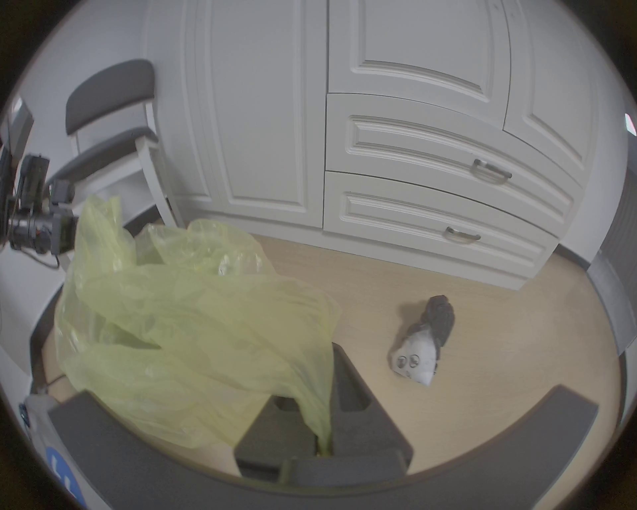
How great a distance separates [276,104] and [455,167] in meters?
0.443

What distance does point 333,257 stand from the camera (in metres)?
0.558

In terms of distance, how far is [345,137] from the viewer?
338mm

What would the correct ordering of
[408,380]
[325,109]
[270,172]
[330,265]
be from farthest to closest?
[330,265], [270,172], [325,109], [408,380]

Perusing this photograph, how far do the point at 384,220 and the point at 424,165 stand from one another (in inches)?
6.89

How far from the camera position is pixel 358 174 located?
39.0 centimetres

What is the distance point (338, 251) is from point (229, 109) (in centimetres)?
55.2

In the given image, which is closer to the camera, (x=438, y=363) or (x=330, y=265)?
(x=438, y=363)

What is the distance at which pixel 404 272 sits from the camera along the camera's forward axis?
0.507m

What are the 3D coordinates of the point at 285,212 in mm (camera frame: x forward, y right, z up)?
(532, -103, 136)

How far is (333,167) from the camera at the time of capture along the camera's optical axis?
394 millimetres

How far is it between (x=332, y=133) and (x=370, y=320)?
1.461 feet

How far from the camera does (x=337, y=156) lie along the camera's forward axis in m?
0.373

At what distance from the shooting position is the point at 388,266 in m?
0.527

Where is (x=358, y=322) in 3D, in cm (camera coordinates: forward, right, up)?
(38.6, 9.4, -15.7)

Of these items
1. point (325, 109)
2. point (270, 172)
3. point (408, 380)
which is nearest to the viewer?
point (408, 380)

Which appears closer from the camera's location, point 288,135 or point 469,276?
point 288,135

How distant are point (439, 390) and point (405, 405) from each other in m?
0.086

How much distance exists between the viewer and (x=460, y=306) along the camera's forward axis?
401mm

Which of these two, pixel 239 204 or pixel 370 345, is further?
pixel 239 204

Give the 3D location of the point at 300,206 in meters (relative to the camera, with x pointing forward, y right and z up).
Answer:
(0.505, -0.055, 0.148)

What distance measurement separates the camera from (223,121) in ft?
1.232

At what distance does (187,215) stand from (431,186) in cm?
98.0
